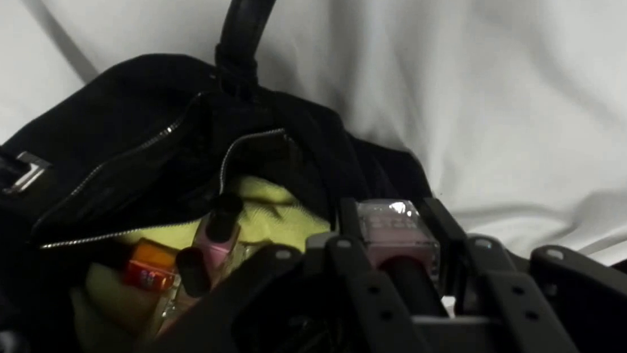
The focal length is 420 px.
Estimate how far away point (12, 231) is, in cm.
21.8
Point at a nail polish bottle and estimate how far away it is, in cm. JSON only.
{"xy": [401, 242], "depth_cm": 14.1}
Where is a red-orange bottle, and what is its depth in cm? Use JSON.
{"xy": [149, 268], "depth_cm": 29.6}
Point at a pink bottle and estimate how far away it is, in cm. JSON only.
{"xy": [216, 248], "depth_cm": 27.2}
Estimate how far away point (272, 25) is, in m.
0.27
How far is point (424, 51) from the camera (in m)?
0.28
